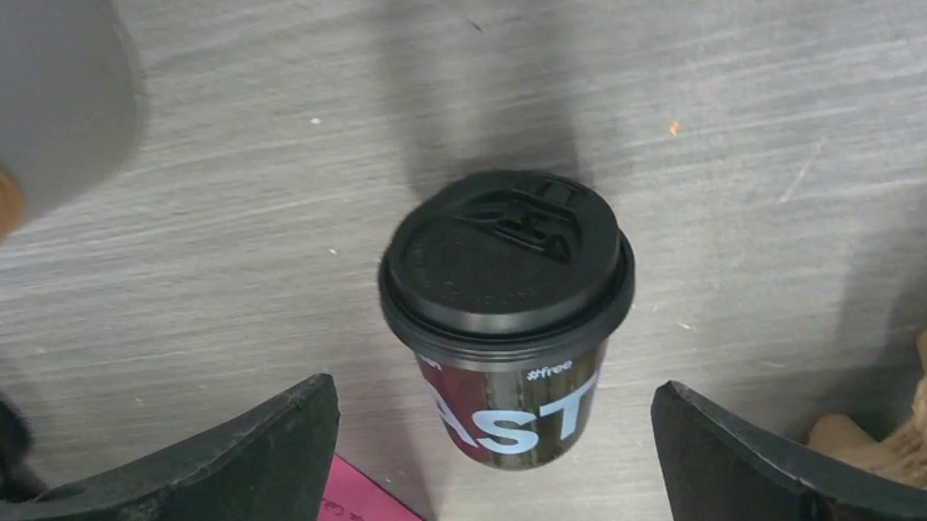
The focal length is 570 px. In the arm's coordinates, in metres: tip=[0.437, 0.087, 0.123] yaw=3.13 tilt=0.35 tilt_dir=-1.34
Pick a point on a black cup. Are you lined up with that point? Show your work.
Black cup: at (505, 277)
Going straight down, the gripper lands at: (500, 340)
Offset right in the picture ≈ 0.000 m
Offset up in the picture ≈ 0.012 m
Picture right, in the arm's axes = (cos(yaw), sin(yaw)) = (cos(3.13), sin(3.13)) = (-1.000, 0.012)
Picture up, in the arm's axes = (-sin(yaw), cos(yaw)) = (-0.012, -1.000)
Move = offset right × picture right + offset up × picture up = 0.000 × (-1.000, 0.012) + 0.012 × (-0.012, -1.000) = (0.000, -0.012) m
Target = tip + move = (0.437, 0.087) + (0.000, -0.012) = (0.437, 0.075) m
Length of the move = √(0.000² + (-0.012)²) = 0.012 m
Lined up (within 0.02 m)? 0.012 < 0.02, so yes
